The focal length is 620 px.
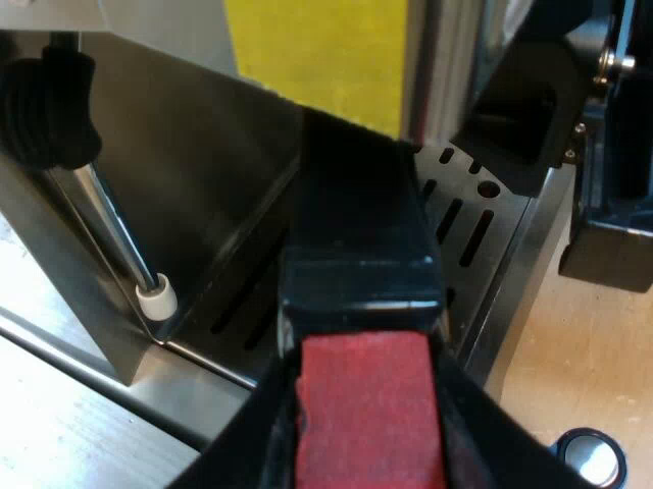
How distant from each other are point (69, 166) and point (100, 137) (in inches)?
1.01

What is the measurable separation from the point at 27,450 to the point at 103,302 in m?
0.067

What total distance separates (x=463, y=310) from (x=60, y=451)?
0.549 ft

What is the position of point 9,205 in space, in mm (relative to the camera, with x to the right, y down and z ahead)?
(-90, -15, 173)

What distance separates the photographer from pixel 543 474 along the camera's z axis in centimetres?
7.4

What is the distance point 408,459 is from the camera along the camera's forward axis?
82mm

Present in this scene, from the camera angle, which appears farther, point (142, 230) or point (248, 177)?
point (248, 177)

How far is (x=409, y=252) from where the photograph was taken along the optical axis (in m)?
0.094

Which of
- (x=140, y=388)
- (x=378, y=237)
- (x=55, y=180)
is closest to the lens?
(x=378, y=237)

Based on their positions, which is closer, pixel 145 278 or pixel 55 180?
pixel 55 180

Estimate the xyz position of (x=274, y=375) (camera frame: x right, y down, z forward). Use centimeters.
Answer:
(-1.0, 1.9, 10.3)

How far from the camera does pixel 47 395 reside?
0.247m

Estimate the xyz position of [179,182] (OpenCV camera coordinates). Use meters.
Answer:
(-0.057, -0.028, 0.228)

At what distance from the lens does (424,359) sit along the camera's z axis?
8.9 centimetres

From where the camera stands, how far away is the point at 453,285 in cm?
27.0

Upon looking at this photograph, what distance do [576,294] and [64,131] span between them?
10.76 inches

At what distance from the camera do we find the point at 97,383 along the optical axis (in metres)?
0.250

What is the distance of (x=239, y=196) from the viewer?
0.275 m

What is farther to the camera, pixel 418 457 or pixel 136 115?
pixel 136 115

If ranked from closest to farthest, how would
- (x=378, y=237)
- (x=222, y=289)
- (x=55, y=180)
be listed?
(x=378, y=237) → (x=55, y=180) → (x=222, y=289)

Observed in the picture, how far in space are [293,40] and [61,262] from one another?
6.02 inches

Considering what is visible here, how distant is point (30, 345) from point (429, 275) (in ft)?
0.739

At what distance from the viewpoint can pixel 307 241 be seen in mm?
95
